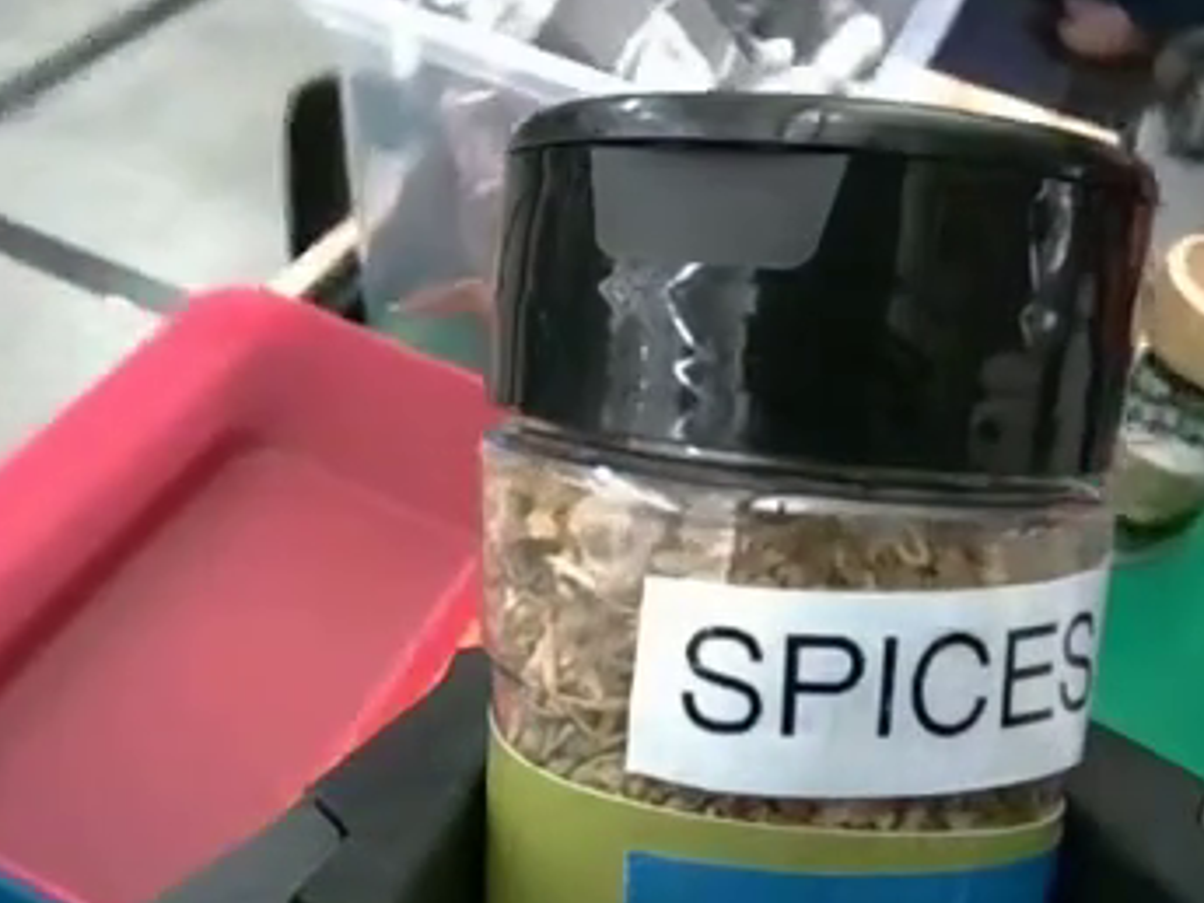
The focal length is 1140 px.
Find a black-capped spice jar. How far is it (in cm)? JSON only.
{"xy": [799, 572], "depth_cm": 6.5}
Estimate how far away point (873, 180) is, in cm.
6.3
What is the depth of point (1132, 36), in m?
2.047
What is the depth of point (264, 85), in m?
2.163
